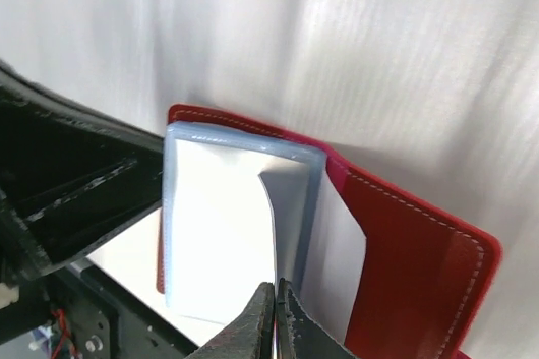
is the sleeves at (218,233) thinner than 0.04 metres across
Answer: no
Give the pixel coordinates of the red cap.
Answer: I don't see a red cap.
